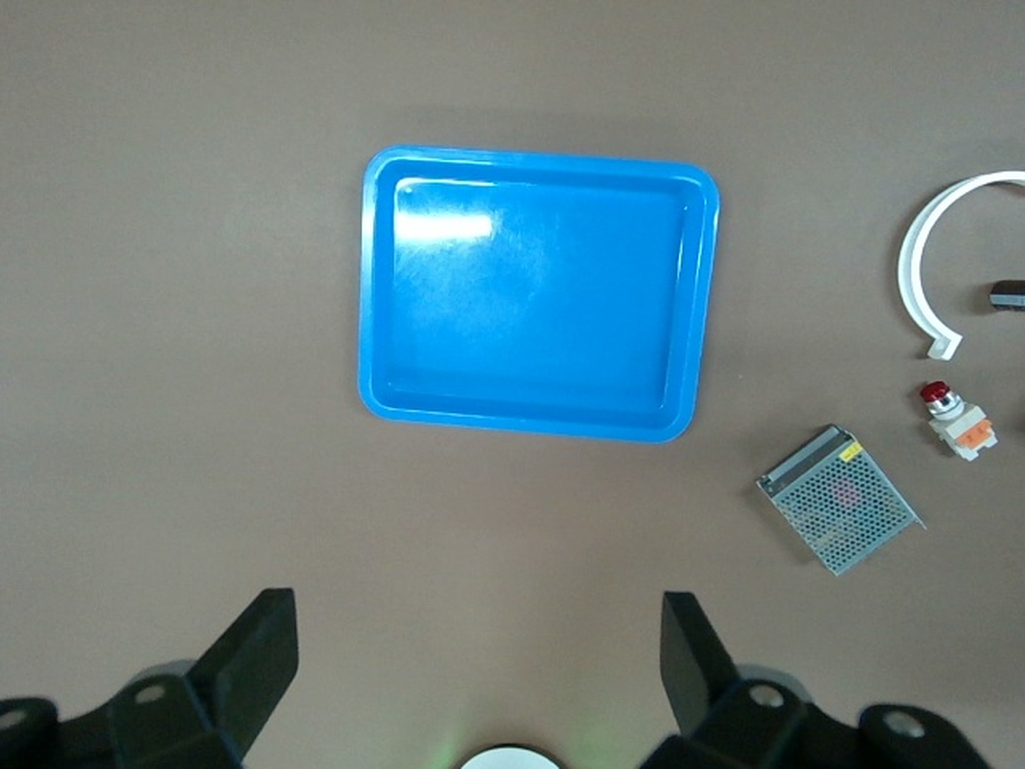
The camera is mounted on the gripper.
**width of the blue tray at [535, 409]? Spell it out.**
Thirty-four centimetres

